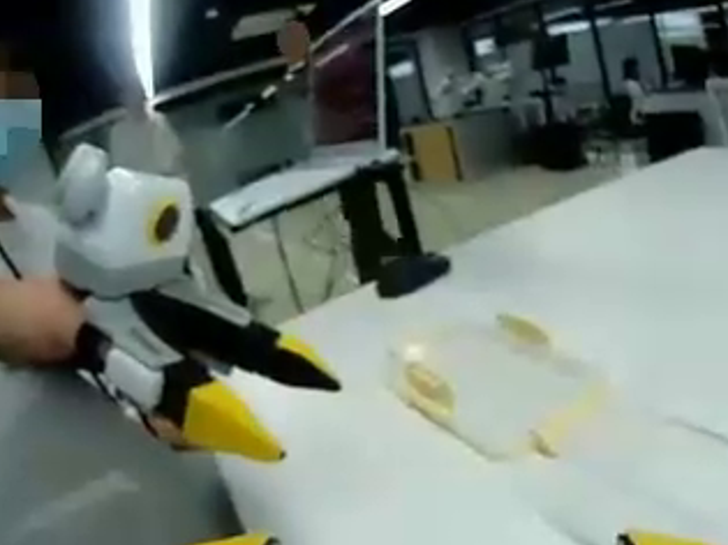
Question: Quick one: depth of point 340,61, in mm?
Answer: Approximately 802 mm.

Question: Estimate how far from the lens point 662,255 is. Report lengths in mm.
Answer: 477 mm.

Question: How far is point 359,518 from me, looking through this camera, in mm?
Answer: About 267 mm from the camera.

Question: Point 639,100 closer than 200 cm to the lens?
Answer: nope

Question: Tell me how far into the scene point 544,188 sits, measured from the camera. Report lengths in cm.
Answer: It's 390.8 cm away.

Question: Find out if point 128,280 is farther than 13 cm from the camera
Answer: yep

